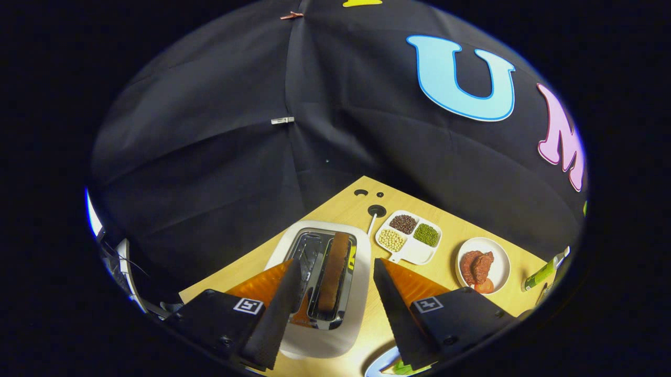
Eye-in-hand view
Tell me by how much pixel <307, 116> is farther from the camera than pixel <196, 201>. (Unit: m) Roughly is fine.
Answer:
0.15 m
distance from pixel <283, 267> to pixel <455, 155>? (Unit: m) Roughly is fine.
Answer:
0.51 m
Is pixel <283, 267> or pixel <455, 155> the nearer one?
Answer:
Pixel <283, 267>
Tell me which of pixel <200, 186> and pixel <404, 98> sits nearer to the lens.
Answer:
Pixel <404, 98>
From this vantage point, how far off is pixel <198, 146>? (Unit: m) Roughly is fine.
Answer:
0.43 m
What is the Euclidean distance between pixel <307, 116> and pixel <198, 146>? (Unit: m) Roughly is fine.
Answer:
0.47 m
